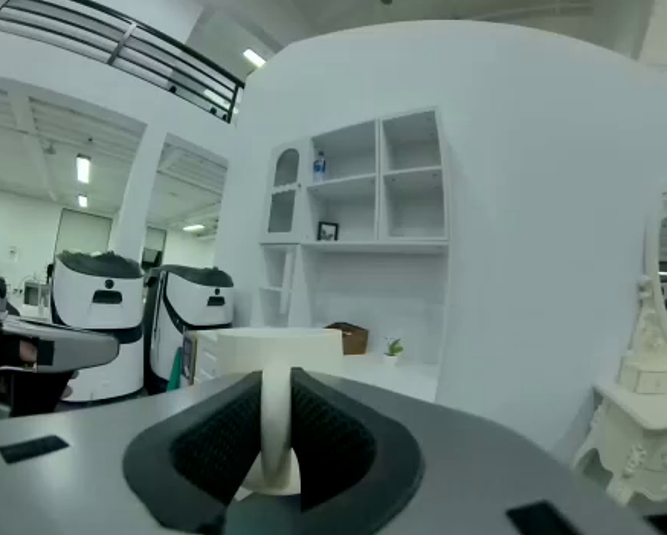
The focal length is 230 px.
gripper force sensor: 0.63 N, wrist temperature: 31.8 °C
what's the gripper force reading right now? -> 0.63 N
closer to camera: the handle at 277,421 or the point at 360,161? -> The handle at 277,421.
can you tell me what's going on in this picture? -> a gripper is holding a white cup-like object by its handle in a white room with wall shelves, a small plant and some white and black machines in the background.
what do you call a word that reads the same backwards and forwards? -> it's called a palindrome.
Tell me the distance between the camera and the point at 296,323. -> 120 centimetres.
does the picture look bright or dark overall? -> fairly bright
how far the point at 313,179 from the handle at 277,421 -> 129 centimetres.
Tell me the distance between the camera and the point at 313,179. -> 125 centimetres.
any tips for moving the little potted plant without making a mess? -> hold it by the pot rather than the leaves and keep it upright.
